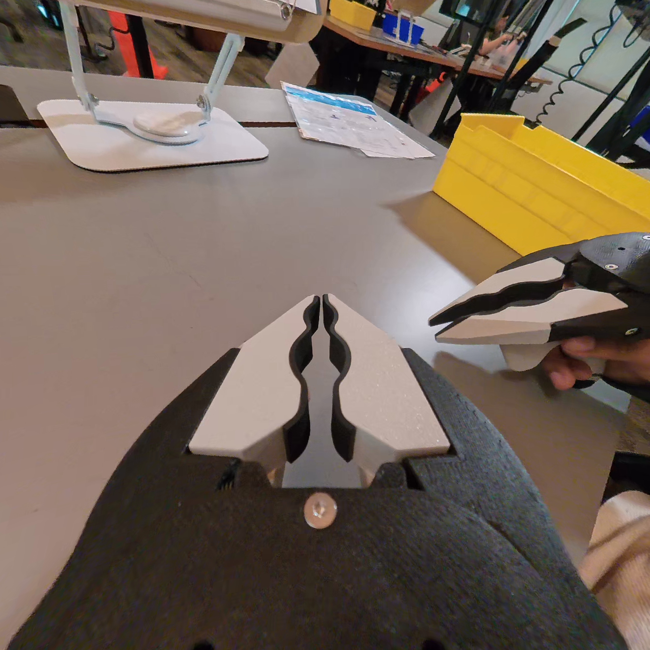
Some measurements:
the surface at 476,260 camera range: 34.9 cm
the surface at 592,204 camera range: 30.3 cm
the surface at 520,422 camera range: 21.4 cm
